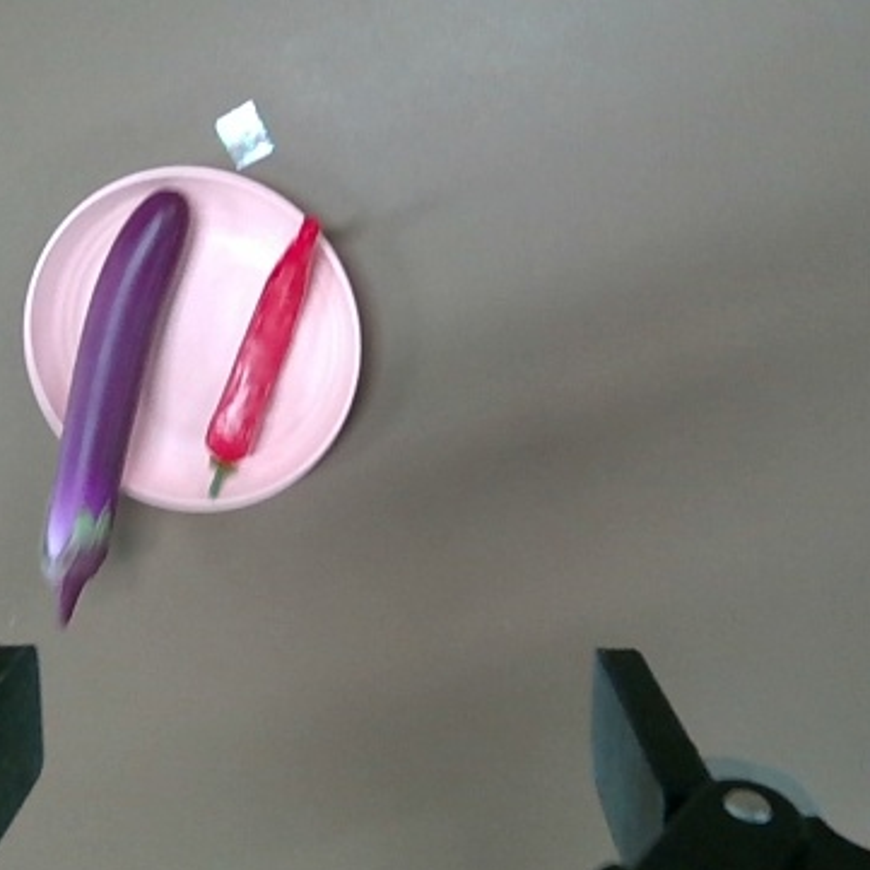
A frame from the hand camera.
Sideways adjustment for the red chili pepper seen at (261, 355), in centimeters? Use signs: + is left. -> 5.6
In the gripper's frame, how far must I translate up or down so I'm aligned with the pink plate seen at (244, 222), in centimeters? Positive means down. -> -8.3
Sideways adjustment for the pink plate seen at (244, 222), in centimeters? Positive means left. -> 6.6
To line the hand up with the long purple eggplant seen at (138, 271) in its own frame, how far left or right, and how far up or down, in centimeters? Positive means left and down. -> (12.1, -5.6)
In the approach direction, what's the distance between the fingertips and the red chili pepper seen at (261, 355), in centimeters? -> 36.3
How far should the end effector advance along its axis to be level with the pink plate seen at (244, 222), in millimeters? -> 375
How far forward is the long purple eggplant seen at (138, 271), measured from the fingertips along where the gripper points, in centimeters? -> 35.2
